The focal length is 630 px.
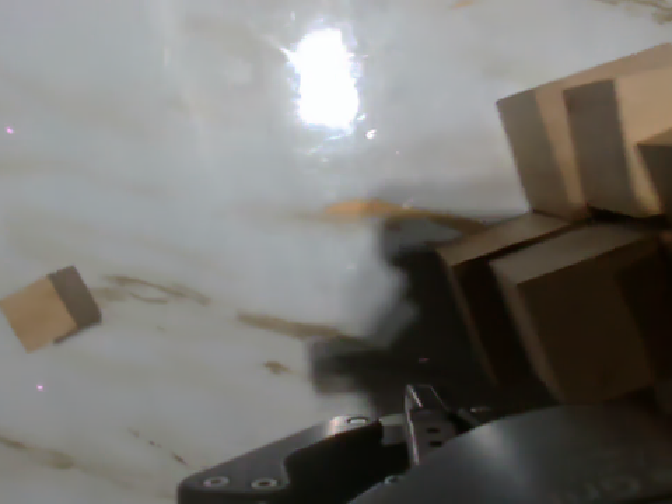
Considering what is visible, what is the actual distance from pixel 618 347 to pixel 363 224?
14.3 cm

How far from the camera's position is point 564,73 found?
0.315 metres

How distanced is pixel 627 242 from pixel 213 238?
0.652 feet

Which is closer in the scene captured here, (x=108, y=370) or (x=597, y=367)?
(x=597, y=367)

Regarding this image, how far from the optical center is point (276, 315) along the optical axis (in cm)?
33.6

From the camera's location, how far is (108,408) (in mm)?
346

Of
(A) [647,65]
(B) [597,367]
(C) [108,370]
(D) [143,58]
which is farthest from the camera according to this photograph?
(C) [108,370]

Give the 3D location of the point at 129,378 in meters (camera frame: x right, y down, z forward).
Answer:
(-0.113, 0.069, 0.343)

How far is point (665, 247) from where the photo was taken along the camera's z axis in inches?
8.54

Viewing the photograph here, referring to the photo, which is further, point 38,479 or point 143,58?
point 38,479

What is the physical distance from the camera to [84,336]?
0.340 meters

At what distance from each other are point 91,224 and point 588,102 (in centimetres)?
24.5

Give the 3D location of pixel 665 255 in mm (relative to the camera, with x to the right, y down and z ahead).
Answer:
(111, 1, 217)

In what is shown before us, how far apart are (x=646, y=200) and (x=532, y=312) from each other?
0.171 feet

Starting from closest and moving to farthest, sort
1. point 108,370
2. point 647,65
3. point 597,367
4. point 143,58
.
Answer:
point 597,367, point 647,65, point 143,58, point 108,370

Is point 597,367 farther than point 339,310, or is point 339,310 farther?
point 339,310

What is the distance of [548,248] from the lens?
245 millimetres

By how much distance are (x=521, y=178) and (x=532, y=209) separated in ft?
0.054

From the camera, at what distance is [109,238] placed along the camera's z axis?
1.091 ft

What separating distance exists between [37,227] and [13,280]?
3.2 cm

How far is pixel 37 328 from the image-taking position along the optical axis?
30.9cm

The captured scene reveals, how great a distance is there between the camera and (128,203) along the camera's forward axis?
0.329 m

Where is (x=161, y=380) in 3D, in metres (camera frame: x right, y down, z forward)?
(-0.095, 0.070, 0.343)
